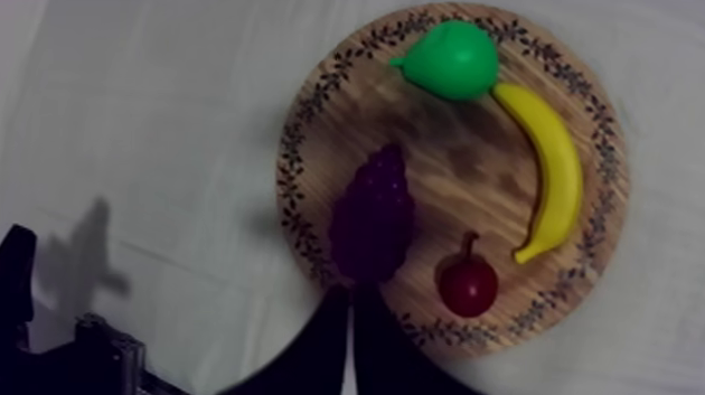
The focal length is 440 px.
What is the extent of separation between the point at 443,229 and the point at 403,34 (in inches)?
6.57

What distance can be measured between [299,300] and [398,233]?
118 millimetres

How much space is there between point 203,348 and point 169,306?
0.182 feet

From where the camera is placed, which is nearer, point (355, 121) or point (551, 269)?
point (551, 269)

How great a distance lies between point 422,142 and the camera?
13.83 inches

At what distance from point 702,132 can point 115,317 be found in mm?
627

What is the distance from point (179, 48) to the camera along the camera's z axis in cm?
40.9

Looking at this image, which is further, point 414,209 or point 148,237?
point 148,237

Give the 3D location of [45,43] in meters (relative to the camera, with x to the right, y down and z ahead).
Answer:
(-0.428, -0.214, 0.466)

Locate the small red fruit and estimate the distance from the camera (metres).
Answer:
(468, 284), 0.308 metres

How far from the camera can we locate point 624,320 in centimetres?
31.4

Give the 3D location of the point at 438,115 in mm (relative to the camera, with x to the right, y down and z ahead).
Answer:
(70, -67, 348)

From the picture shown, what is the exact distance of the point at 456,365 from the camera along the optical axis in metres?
0.35

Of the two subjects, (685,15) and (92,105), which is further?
(92,105)

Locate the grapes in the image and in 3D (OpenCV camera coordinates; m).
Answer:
(372, 218), at (0.014, 0.016, 0.322)

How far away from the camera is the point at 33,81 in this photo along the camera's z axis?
46.9 cm

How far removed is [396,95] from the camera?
0.35 m

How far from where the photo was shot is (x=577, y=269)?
12.48 inches

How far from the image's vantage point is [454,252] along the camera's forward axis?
34.4cm
